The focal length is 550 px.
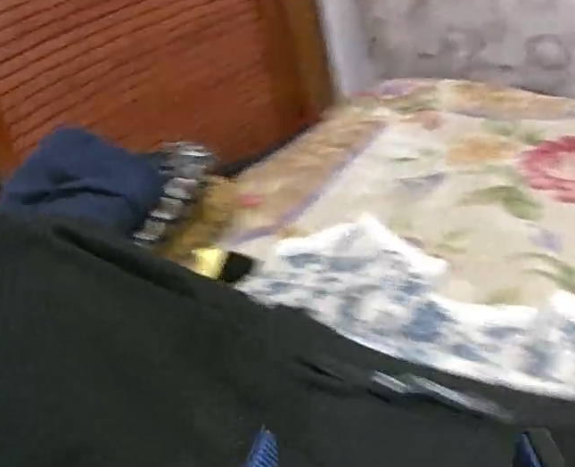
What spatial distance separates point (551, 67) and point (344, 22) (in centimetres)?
87.8

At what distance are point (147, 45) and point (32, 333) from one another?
2.697 ft

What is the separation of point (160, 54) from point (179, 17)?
3.51 inches

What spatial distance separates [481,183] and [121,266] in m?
0.781

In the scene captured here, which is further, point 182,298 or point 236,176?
point 236,176

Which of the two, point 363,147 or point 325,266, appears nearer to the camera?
point 325,266

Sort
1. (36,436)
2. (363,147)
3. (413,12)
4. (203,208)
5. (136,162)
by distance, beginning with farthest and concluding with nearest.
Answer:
(413,12), (363,147), (203,208), (136,162), (36,436)

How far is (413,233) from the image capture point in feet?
2.771

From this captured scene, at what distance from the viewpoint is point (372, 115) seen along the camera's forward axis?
124.8cm

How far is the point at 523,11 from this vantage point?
5.638 feet

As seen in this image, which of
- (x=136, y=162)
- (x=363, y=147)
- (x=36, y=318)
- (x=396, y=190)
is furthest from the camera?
(x=363, y=147)

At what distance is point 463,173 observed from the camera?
3.241 feet

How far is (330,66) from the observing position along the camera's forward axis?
7.750 feet

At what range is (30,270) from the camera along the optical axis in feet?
0.999

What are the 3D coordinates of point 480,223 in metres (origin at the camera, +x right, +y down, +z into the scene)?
(0.305, -0.020, 0.834)

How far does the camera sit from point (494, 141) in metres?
1.080

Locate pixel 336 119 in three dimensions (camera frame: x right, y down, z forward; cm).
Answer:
(10.7, -26.3, 125.0)

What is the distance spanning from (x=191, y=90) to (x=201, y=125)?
0.077 metres

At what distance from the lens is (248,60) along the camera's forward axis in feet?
3.938

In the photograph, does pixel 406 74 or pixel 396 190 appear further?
pixel 406 74

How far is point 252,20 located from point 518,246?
0.789 m

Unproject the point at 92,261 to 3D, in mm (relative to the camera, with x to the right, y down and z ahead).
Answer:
(-117, 14, 313)

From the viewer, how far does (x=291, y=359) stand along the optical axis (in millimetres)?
280
